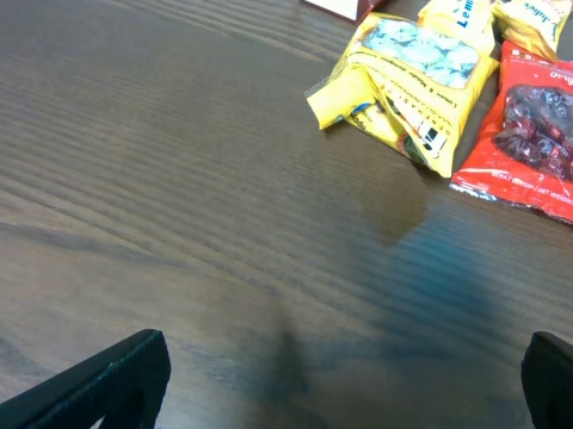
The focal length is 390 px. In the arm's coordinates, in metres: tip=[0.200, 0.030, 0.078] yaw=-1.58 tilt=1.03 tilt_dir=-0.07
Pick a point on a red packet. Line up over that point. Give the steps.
Red packet: pixel (550, 162)
Where the gripper would land: (316, 399)
Error right in the image ≈ 0.130 m
Error up in the image ≈ 0.127 m
Image right, in the arm's axes = (cos(yaw), sin(yaw)) = (cos(-1.58), sin(-1.58)) = (-0.009, -1.000)
Image up, in the arm's axes = (-sin(yaw), cos(yaw)) = (1.000, -0.009)
Move = error right · image right + error up · image up = 0.130 · (-0.009, -1.000) + 0.127 · (1.000, -0.009) = (0.126, -0.131) m
Goal = tip + move = (0.200, 0.030) + (0.126, -0.131) = (0.326, -0.101) m
Length of the move = √(0.126² + (-0.131)²) = 0.182 m
Lined up already (within 0.02 m)? 0.182 ≥ 0.02, so no
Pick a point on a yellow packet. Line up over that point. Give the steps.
Yellow packet: pixel (533, 19)
Where the gripper would land: (316, 399)
Error right in the image ≈ 0.153 m
Error up in the image ≈ 0.268 m
Image right, in the arm's axes = (cos(yaw), sin(yaw)) = (cos(-1.58), sin(-1.58)) = (-0.009, -1.000)
Image up, in the arm's axes = (-sin(yaw), cos(yaw)) = (1.000, -0.009)
Move = error right · image right + error up · image up = 0.153 · (-0.009, -1.000) + 0.268 · (1.000, -0.009) = (0.267, -0.155) m
Goal = tip + move = (0.200, 0.030) + (0.267, -0.155) = (0.467, -0.125) m
Length of the move = √(0.267² + (-0.155)²) = 0.309 m
Lined up already (within 0.02 m)? 0.309 ≥ 0.02, so no
